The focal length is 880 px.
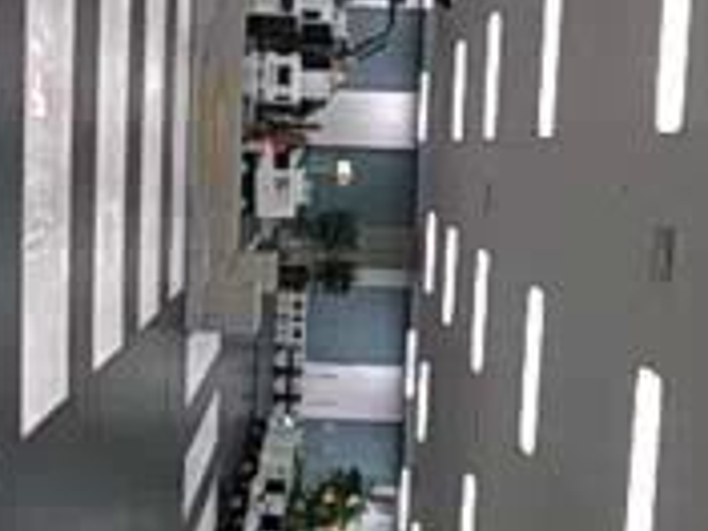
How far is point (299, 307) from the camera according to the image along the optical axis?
542.89 inches

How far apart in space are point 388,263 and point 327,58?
14.226 feet

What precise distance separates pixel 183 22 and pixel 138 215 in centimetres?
170.3

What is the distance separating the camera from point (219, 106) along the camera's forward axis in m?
7.042

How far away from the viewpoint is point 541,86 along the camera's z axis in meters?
6.645

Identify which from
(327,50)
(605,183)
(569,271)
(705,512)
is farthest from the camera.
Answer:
(327,50)

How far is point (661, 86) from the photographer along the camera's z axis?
417.7 cm

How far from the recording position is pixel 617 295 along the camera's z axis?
4.861 metres

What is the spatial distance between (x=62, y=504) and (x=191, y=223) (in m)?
3.294

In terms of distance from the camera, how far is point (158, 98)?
205.43 inches

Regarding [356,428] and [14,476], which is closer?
[14,476]

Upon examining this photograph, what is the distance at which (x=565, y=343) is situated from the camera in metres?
5.862

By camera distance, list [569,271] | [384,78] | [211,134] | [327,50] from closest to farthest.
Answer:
[569,271] → [211,134] → [327,50] → [384,78]

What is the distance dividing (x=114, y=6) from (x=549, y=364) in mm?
3823

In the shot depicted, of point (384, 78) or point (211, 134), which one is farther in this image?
point (384, 78)

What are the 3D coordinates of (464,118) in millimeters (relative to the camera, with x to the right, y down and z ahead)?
(1274, -1716, 10109)

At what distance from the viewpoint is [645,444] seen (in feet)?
14.169

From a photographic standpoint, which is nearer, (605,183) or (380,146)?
(605,183)

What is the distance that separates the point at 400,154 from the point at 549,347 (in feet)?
24.382

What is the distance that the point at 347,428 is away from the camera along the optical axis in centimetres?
1381.6

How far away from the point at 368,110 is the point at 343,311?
10.344ft

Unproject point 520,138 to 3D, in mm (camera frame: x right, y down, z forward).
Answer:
(1412, -1087, 7432)

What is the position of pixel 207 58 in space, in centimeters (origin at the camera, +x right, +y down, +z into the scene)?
(-115.3, -162.8, 671.6)
